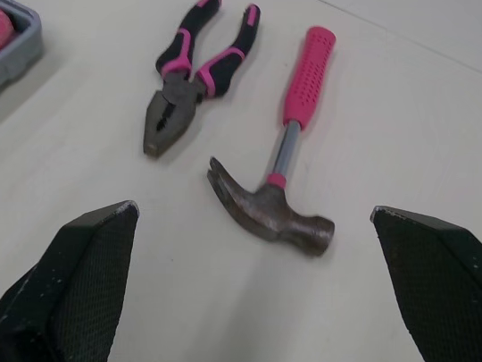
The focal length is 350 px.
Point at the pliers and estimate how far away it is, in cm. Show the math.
Pixel: (171, 109)
Opposite edges: (161, 54), (224, 94)
Apparent size = √((224 − 161)² + (94 − 54)²) = 75 px
Physical size ≈ 4.6 cm
Depth = focal length × physical size / apparent size = 350 × 4.6 / 75 = 21.5 cm
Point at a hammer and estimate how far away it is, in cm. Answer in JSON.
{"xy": [262, 212], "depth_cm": 17.5}
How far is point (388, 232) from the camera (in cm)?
9.5
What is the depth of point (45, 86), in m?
0.200
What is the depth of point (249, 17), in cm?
25.0
